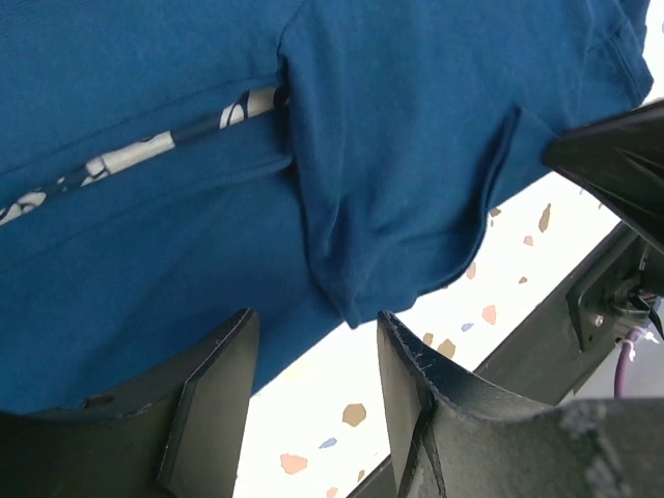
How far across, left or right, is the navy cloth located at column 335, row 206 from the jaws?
right by 0.7 centimeters
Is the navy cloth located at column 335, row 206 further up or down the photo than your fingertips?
up
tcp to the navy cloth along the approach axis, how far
3.8 centimeters
